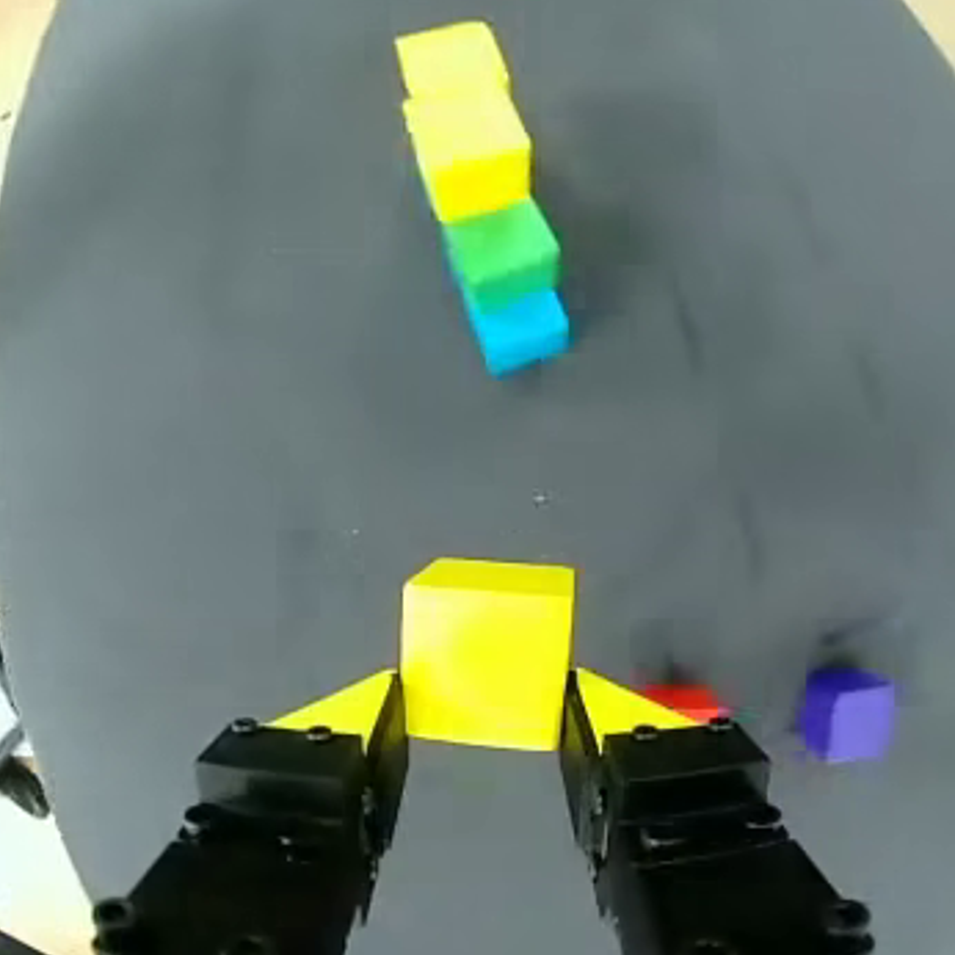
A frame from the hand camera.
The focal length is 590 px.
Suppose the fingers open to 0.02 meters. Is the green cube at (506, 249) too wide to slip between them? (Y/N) Y
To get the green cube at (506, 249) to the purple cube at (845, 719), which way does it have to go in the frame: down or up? Down
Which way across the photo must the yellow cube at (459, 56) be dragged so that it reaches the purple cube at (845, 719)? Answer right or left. Right
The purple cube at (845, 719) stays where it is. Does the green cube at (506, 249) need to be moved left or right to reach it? Right
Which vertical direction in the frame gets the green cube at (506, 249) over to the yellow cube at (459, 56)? Up
